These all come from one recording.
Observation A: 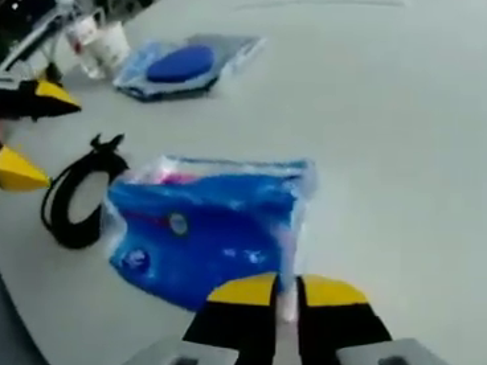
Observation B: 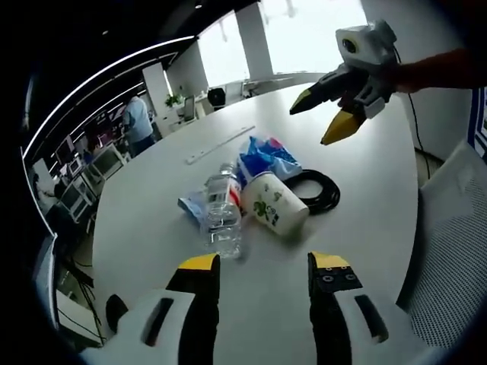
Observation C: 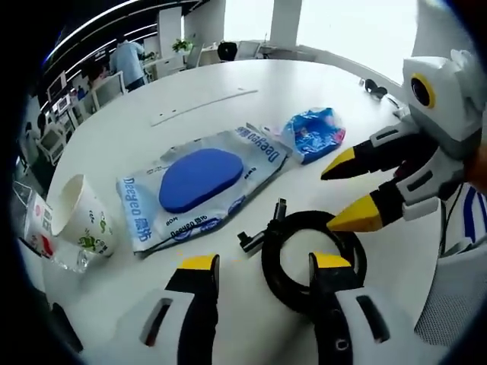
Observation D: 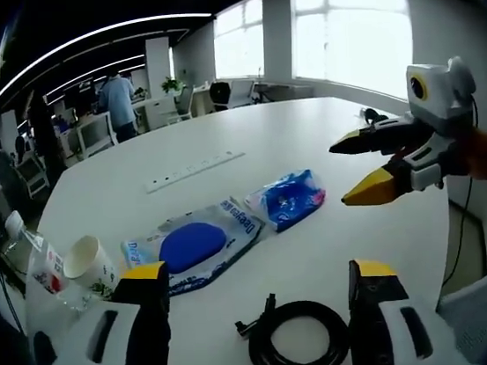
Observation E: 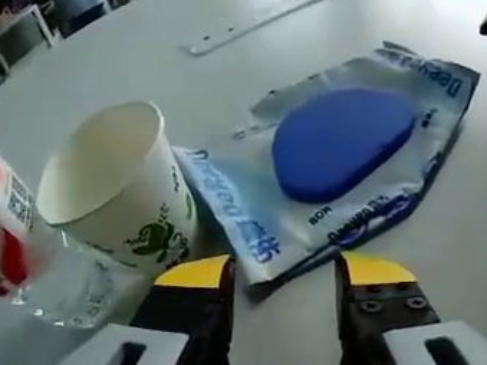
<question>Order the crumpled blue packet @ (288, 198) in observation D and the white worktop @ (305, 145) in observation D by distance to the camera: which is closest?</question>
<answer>crumpled blue packet</answer>
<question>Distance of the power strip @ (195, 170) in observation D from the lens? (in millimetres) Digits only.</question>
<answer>472</answer>
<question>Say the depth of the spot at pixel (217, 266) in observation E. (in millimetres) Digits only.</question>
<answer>107</answer>
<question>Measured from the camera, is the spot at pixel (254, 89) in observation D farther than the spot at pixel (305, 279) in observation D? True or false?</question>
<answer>True</answer>
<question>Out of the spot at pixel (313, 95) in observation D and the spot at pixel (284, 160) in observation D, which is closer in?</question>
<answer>spot at pixel (284, 160) in observation D</answer>
